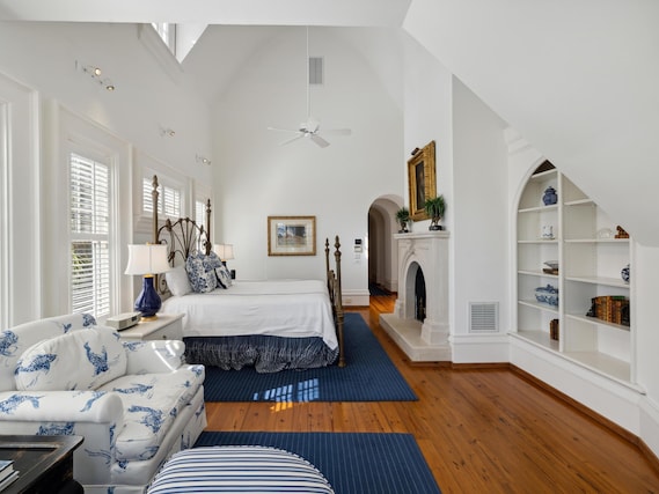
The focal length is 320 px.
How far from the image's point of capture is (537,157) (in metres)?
3.15

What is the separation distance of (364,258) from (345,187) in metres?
1.55

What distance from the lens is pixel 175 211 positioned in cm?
479

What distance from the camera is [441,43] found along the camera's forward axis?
2085 mm

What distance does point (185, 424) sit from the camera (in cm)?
189

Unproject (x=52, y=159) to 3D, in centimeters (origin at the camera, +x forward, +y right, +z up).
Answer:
(229, -205, 65)

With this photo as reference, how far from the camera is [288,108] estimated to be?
22.3ft

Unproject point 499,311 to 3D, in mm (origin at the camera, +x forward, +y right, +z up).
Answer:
(3627, 1845, -706)

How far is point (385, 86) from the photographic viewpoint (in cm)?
686

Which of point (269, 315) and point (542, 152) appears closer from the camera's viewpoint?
point (542, 152)

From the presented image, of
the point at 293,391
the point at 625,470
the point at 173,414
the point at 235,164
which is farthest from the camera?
the point at 235,164

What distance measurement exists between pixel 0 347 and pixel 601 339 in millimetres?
4279

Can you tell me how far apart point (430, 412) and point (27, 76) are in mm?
3842

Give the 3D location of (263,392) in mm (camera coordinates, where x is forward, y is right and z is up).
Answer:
(2930, -609, -1332)

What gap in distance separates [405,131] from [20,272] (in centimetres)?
504

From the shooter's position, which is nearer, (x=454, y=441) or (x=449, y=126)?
(x=454, y=441)

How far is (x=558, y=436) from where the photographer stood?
2.34 meters

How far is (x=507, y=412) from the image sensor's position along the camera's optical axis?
8.72ft

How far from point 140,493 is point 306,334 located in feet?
6.87

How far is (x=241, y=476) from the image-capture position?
1174 millimetres

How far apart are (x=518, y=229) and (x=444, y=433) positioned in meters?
2.30

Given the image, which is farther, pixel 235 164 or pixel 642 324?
pixel 235 164

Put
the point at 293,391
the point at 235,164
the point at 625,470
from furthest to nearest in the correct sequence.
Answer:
the point at 235,164
the point at 293,391
the point at 625,470
